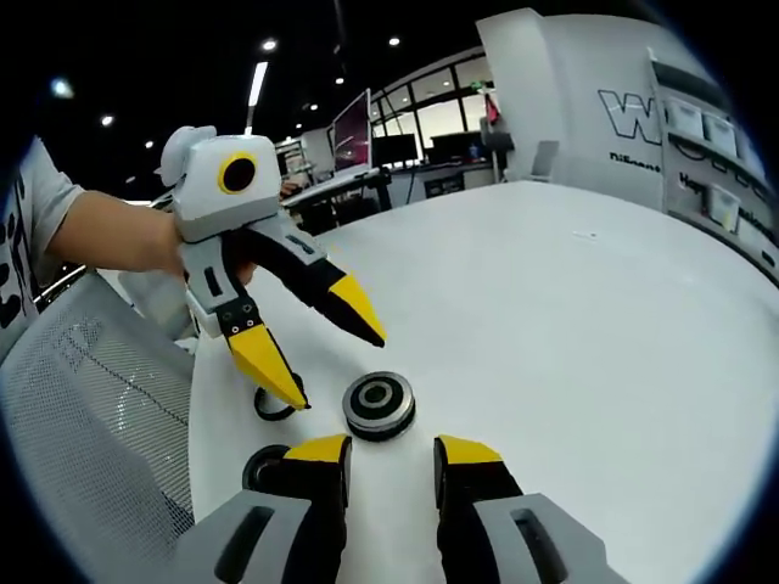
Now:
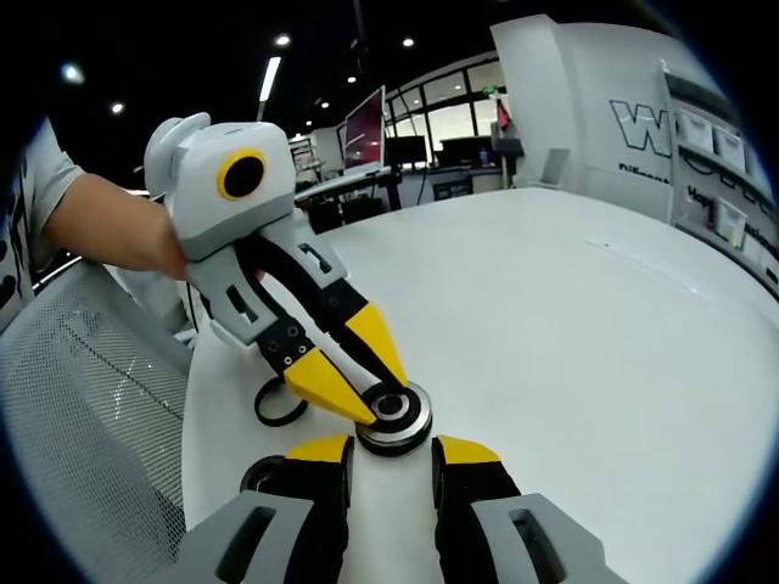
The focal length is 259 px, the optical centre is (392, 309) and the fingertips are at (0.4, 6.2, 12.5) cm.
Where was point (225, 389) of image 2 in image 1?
[227, 389]
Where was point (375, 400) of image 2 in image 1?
[361, 391]
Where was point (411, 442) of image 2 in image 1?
[396, 426]
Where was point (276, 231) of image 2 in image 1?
[265, 226]
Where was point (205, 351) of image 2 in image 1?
[206, 354]
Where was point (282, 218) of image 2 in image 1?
[271, 217]
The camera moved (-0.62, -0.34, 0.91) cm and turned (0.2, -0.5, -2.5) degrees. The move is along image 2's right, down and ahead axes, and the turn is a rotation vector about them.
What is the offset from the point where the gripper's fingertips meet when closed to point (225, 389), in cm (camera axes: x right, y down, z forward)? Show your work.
Match in image 1: (227, 389)
Lens distortion: too large to triangulate
Estimated depth ≈ 17.8 cm
Right of the camera ≈ -14.0 cm
Down from the camera ≈ 6.8 cm
From the fingertips = (right, down, depth) - fingertips = (-14.0, 6.8, 17.8) - (0.4, 6.2, 12.5) = (-14.4, 0.6, 5.3) cm
If I closed now, would that point be between the fingertips? no
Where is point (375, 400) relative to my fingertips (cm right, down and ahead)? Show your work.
Match in image 1: (361, 391)
Lens distortion: too large to triangulate
Estimated depth ≈ 13.1 cm
Right of the camera ≈ -0.9 cm
Down from the camera ≈ 4.8 cm
From the fingertips = (right, down, depth) - fingertips = (-0.9, 4.8, 13.1) - (0.4, 6.2, 12.5) = (-1.3, -1.4, 0.6) cm
If I closed now, would that point be between the fingertips? maybe
